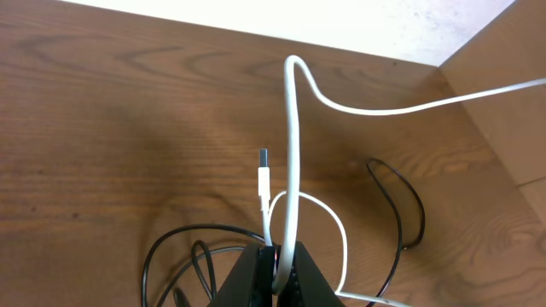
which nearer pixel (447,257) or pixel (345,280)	Pixel (345,280).
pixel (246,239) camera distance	0.350 metres.
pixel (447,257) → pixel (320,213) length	0.256 metres.
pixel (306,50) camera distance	0.606 metres.
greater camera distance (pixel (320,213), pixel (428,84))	Pixel (428,84).
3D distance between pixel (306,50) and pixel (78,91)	0.436 metres.
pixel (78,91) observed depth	0.352 metres.
